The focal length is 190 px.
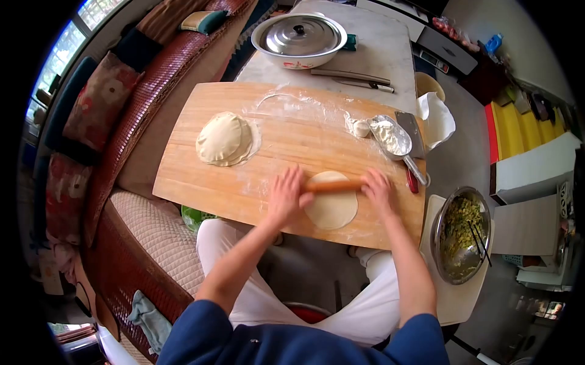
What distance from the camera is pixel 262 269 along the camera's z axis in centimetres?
92.0

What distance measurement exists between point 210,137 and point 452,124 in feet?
3.151

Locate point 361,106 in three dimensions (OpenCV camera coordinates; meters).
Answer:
(0.205, -0.295, 0.588)

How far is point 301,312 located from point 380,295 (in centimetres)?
23.2

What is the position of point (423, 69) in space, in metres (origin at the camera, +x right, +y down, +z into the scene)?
(1.104, -1.111, 1.173)

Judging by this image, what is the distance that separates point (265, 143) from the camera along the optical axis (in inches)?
22.07

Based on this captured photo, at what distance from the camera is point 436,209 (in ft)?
1.799

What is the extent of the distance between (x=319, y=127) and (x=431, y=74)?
154.8 cm

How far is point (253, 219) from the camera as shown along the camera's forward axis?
1.665 ft

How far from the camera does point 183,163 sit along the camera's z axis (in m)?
0.550

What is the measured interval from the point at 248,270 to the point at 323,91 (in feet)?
2.044

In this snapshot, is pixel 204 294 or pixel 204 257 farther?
pixel 204 257

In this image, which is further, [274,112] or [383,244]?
[274,112]

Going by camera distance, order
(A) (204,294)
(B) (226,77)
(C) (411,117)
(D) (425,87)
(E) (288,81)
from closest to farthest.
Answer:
(A) (204,294)
(C) (411,117)
(E) (288,81)
(D) (425,87)
(B) (226,77)

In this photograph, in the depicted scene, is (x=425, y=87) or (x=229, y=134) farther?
(x=425, y=87)

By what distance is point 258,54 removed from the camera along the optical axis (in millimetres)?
657

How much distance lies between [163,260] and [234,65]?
1.257 meters

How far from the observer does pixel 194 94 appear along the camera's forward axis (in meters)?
0.603

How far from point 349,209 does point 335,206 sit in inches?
1.68

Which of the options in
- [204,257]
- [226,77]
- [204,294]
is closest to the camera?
[204,294]

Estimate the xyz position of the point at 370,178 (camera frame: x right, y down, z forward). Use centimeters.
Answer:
(18.9, -3.5, 49.8)

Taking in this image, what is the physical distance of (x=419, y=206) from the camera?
1.711 feet

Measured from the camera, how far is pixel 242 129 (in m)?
0.547
